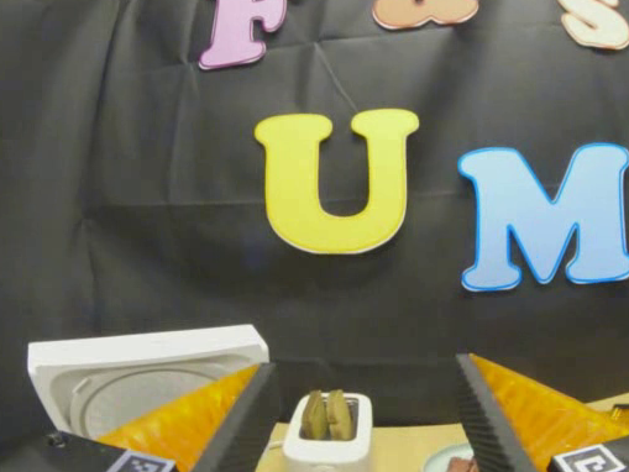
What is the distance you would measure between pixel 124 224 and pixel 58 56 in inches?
21.92

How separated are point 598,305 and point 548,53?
0.640 m

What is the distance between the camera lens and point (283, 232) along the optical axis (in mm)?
829

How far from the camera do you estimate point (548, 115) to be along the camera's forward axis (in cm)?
67.8

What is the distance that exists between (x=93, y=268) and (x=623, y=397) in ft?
4.602

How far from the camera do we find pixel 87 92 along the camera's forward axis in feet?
2.989

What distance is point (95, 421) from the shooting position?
31.3 cm

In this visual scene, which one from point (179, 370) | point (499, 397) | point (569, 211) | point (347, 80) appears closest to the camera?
point (499, 397)

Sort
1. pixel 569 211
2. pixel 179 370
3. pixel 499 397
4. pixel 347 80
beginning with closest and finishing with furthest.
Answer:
1. pixel 499 397
2. pixel 179 370
3. pixel 569 211
4. pixel 347 80

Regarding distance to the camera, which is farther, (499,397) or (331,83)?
(331,83)

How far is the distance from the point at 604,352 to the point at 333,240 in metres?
0.688

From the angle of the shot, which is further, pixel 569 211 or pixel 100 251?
pixel 100 251

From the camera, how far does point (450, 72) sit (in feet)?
2.434

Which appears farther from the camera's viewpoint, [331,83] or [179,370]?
[331,83]

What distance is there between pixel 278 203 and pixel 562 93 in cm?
67.5

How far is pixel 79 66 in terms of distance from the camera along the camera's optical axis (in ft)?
2.866

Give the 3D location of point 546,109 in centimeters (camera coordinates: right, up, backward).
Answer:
(48.1, 29.2, -67.9)

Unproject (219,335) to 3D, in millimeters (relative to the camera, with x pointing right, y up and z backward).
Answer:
(-101, -120, -397)

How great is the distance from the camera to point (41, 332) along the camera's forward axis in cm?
75.0

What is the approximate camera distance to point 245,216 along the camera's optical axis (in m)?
0.845

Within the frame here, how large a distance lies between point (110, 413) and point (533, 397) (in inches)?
14.96

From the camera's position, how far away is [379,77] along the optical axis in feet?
2.605

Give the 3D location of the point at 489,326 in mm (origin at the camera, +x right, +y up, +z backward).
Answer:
(352, -220, -736)
